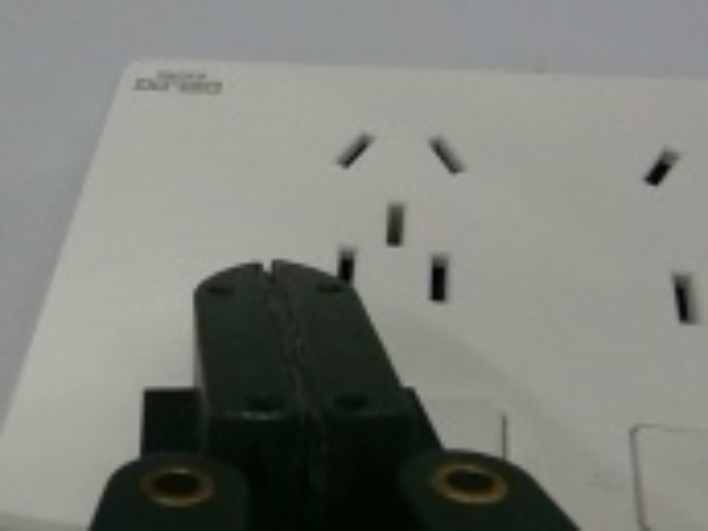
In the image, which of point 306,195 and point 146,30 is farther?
point 146,30

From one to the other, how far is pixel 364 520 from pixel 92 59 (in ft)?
0.474

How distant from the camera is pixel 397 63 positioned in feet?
0.623

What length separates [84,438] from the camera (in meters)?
0.109

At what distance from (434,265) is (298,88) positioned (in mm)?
40

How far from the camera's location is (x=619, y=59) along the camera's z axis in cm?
19.1

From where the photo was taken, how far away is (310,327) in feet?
0.290

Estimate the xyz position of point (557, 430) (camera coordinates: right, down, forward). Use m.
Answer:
(0.024, 0.020, 0.113)

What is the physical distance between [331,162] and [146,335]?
40 mm

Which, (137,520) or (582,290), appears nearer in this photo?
(137,520)

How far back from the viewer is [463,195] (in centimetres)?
13.5

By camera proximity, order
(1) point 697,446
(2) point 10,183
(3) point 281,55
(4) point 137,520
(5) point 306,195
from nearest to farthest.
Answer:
(4) point 137,520
(1) point 697,446
(5) point 306,195
(2) point 10,183
(3) point 281,55

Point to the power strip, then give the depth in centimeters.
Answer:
(590, 265), 12.8 centimeters

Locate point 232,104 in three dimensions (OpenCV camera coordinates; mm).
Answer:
(-20, -26, 146)

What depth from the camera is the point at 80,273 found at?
0.411 feet

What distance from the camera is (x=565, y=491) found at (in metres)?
0.108

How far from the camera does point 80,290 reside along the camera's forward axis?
0.404 feet
